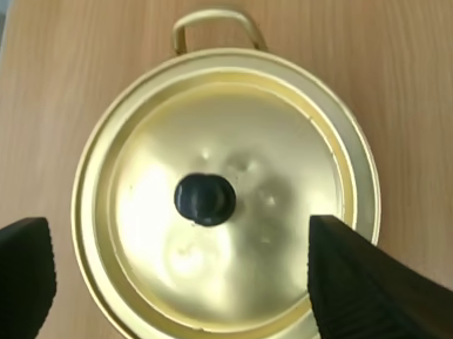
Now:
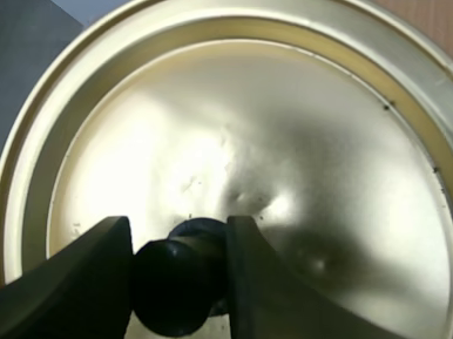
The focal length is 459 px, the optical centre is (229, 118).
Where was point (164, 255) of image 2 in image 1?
moved
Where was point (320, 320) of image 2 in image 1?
on the gripper
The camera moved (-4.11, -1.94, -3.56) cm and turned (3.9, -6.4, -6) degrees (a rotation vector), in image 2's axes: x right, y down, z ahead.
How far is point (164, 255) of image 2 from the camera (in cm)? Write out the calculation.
Match in image 1: it moved, so can't triangulate
Depth by eye ≈ 11.5 cm
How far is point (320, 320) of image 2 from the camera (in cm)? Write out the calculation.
Match in image 1: it moves with the camera, so can't triangulate
Depth by eye ≈ 6.4 cm
